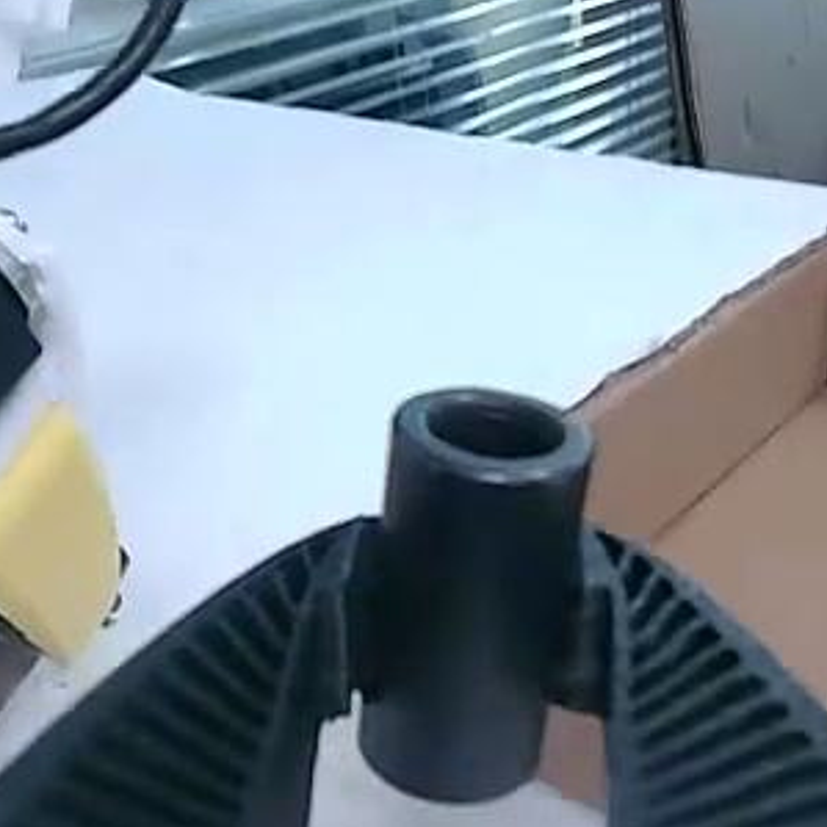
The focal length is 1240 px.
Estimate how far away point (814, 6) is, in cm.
121.0
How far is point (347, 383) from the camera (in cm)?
35.1
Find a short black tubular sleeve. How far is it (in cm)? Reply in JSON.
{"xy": [482, 587], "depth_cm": 11.2}
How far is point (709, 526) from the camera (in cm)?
26.4
